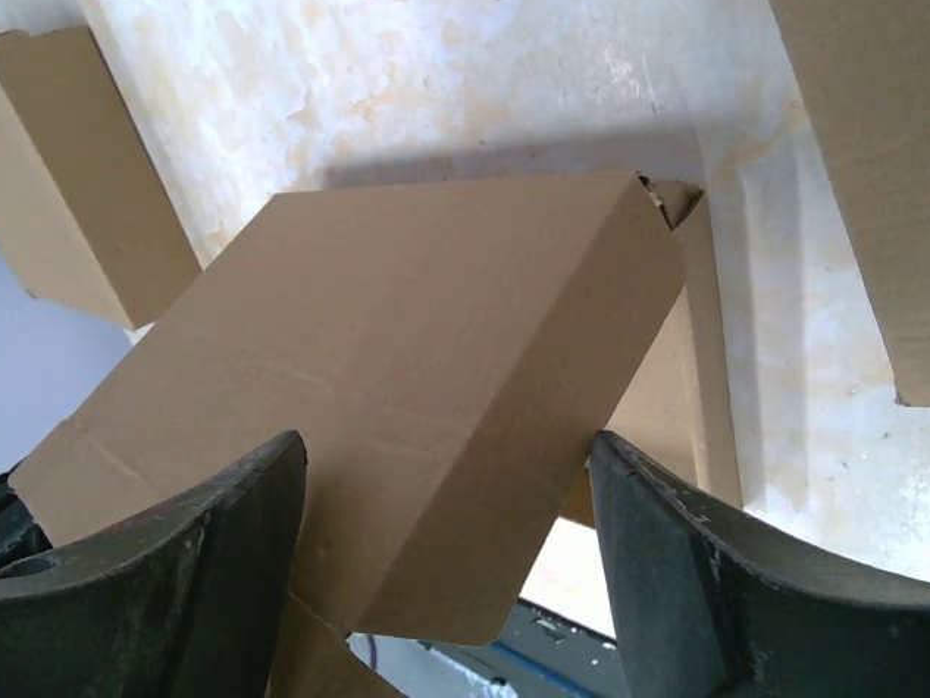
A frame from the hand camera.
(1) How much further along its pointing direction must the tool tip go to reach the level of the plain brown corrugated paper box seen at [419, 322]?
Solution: 1.3 inches
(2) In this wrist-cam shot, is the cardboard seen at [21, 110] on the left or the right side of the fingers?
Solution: left
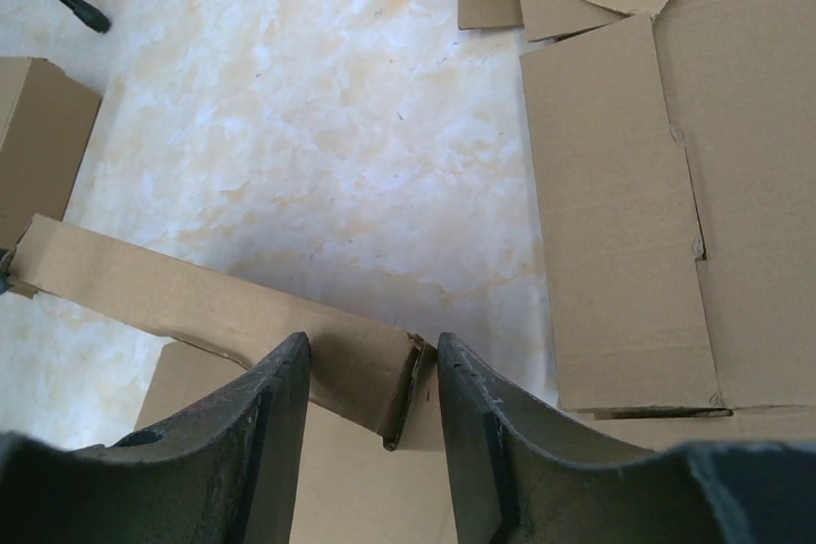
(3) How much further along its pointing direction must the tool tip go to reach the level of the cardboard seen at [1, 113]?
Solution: 10.4 inches
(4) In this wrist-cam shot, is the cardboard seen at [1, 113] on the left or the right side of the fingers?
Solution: left
